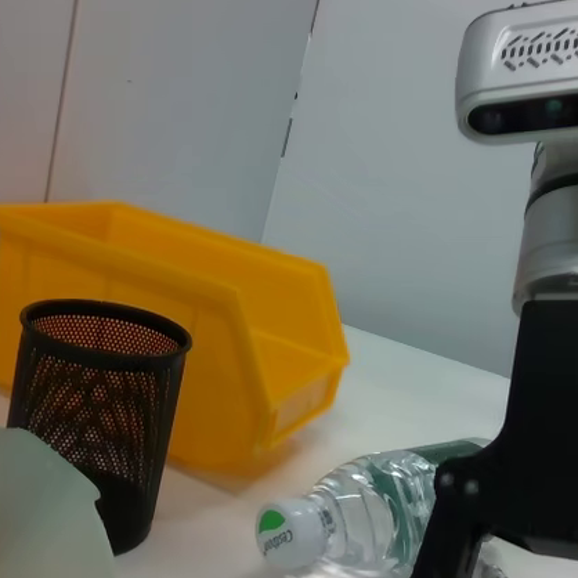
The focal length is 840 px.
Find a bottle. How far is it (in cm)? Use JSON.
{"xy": [361, 520], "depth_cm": 41.0}
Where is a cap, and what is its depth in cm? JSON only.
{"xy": [291, 538], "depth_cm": 39.0}
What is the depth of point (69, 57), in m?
0.58
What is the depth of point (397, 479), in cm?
43.0
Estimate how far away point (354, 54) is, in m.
0.93
